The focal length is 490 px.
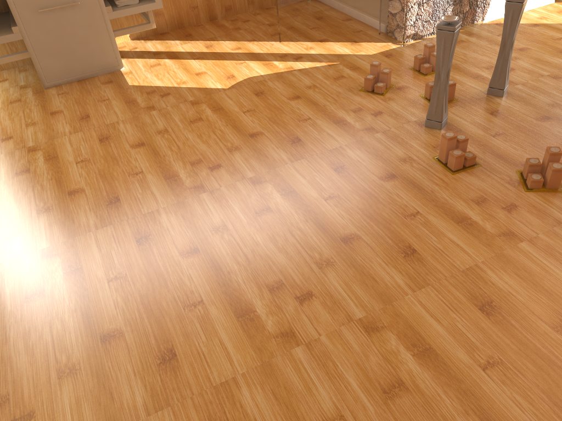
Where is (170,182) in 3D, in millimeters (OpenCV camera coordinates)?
(-463, -117, 2047)

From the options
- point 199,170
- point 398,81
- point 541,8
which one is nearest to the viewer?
point 199,170

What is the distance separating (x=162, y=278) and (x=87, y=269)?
28cm

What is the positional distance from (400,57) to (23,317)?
7.64 ft

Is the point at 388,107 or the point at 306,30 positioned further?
the point at 306,30

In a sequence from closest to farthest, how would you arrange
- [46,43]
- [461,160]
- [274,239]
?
[274,239] < [461,160] < [46,43]

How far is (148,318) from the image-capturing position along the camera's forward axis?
58.9 inches

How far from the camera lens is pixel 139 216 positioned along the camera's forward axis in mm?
1892

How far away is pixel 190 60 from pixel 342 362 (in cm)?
233

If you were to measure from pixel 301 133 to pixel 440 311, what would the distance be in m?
1.13

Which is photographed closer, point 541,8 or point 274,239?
point 274,239

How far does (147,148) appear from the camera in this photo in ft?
7.48

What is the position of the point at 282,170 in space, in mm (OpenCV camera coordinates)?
(6, -167, 2046)

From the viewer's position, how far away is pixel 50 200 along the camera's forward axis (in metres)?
2.02

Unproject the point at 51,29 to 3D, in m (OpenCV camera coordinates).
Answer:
(-1.30, -1.02, 2.75)

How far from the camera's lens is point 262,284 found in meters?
1.56

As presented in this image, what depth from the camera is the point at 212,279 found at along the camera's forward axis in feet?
5.25

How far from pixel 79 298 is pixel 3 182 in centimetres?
91

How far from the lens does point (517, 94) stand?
237cm

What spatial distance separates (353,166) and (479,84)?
3.17ft

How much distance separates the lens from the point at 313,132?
226 centimetres

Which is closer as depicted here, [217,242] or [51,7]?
[217,242]

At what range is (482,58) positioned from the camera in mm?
2718
